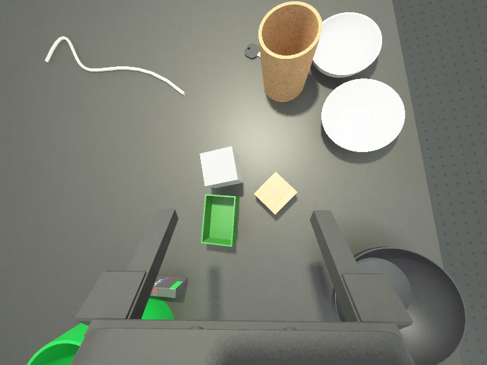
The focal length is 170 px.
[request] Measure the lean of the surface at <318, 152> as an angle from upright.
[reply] 90 deg.
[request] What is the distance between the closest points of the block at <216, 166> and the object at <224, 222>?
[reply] 0.011 m.
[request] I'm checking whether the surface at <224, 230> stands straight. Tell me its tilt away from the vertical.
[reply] 90 deg.
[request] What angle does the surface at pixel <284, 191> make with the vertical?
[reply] 90 deg.
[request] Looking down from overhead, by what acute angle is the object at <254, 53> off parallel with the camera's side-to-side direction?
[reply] 37 deg.
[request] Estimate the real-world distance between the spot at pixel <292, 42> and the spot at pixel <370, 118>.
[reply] 0.153 m.
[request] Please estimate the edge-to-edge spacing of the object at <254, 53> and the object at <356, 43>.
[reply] 0.060 m.
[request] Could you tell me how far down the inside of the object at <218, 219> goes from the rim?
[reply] 0.028 m.
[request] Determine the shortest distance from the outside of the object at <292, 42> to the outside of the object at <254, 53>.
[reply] 0.012 m.
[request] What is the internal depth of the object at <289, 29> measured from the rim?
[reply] 0.085 m.
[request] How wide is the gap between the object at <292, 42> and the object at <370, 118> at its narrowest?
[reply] 0.039 m.
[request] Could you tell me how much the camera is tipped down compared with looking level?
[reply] 79 deg.
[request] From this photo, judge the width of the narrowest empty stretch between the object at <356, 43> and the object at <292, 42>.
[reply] 0.008 m.
